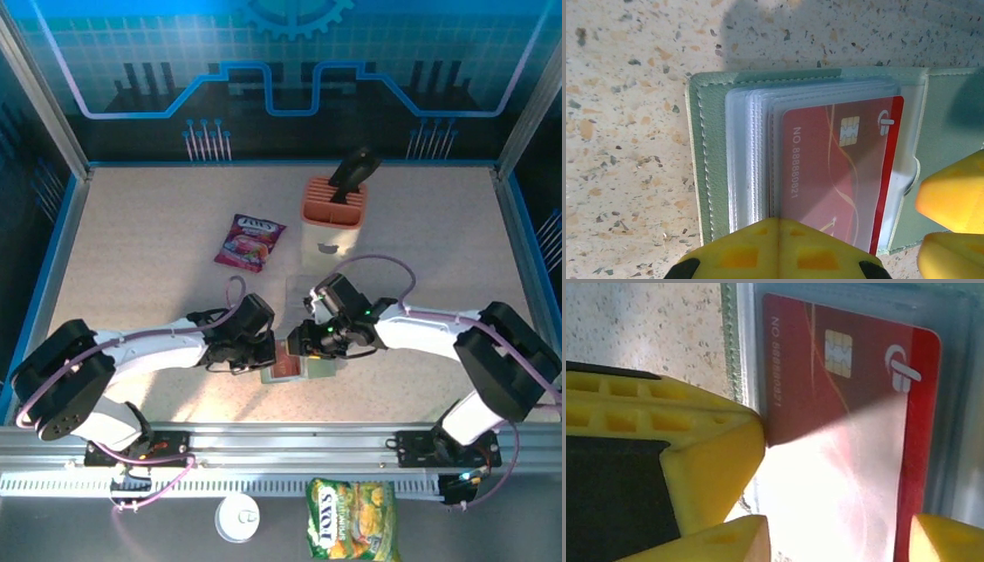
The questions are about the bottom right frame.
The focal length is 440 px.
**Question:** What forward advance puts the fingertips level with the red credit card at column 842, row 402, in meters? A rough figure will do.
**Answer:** I'd say 0.03 meters.

